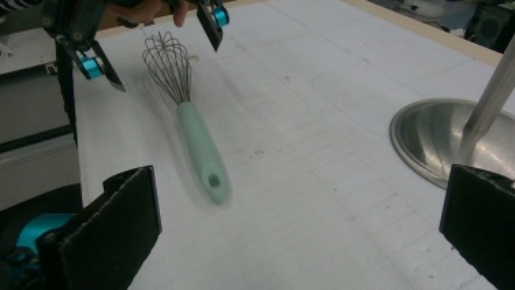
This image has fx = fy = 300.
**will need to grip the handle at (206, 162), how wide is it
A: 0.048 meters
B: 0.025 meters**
B: 0.025 meters

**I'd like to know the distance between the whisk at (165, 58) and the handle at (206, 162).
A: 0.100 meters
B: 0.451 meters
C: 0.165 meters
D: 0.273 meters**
D: 0.273 meters

